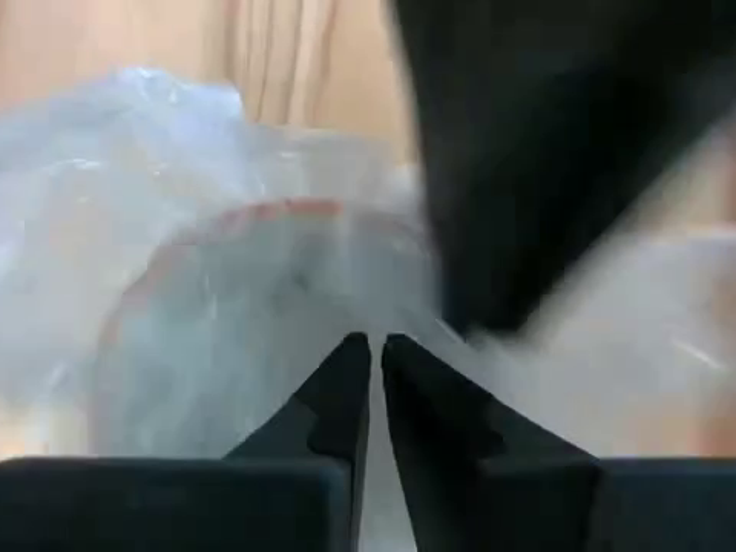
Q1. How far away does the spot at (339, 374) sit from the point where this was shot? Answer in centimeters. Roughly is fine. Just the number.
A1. 8

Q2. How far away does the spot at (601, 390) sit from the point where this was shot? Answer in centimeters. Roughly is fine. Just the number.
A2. 16

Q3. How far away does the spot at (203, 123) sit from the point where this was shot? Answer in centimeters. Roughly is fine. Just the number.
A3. 14

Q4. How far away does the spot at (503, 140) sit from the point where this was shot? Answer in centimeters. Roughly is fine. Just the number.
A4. 6

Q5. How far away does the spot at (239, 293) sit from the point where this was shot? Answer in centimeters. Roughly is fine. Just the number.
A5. 14

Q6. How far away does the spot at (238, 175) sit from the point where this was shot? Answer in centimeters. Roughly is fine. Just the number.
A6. 14

